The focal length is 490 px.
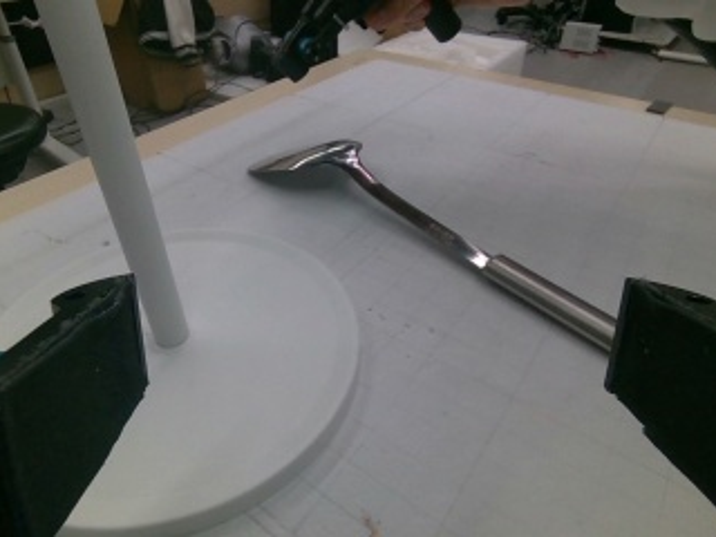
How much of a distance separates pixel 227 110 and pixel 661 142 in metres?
0.466

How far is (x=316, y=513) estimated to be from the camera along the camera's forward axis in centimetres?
20.3

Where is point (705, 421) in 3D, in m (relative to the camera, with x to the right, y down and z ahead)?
(0.053, 0.023, 0.077)

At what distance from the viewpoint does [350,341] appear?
266 millimetres

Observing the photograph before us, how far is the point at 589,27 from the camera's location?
282.7cm

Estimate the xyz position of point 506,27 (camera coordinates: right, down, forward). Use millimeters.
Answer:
(1003, -1632, 3347)

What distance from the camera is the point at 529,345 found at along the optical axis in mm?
285

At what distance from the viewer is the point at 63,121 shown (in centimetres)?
199.5

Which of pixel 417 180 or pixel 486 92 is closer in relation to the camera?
pixel 417 180

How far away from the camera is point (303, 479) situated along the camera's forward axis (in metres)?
0.214

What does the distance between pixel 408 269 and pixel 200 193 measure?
193 mm

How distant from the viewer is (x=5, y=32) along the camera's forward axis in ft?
4.898

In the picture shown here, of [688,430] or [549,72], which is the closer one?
[688,430]

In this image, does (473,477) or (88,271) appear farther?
(88,271)

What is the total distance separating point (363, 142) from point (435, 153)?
2.88 inches

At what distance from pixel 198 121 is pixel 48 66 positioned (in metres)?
2.193

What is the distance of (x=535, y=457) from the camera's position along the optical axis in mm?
229

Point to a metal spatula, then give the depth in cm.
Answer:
(312, 162), 41.0 cm

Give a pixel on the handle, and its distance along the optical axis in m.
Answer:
[524,289], 0.312 m
